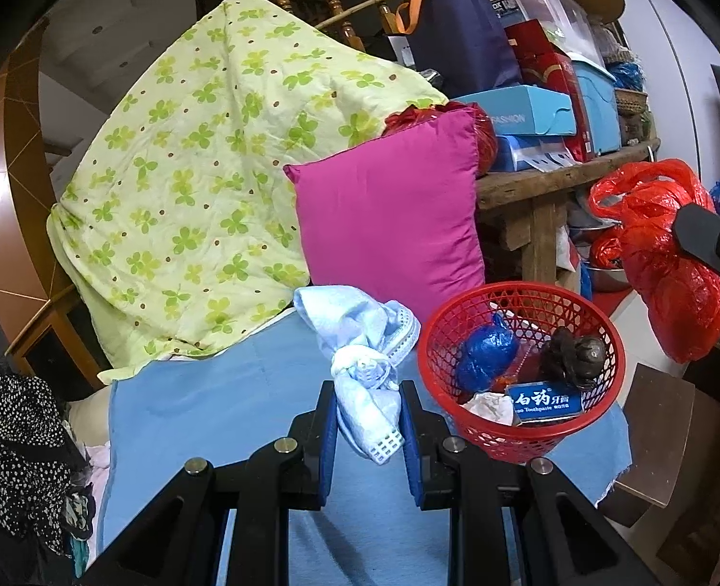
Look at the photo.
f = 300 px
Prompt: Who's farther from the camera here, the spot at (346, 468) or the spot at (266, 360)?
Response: the spot at (266, 360)

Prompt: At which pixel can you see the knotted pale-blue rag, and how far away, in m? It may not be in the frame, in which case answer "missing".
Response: (365, 369), 0.115 metres

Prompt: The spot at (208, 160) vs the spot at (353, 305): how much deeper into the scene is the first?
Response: about 0.763 metres

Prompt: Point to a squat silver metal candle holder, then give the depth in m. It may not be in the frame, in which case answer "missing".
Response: missing

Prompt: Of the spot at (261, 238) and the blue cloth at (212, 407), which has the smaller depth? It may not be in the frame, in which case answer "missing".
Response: the blue cloth at (212, 407)

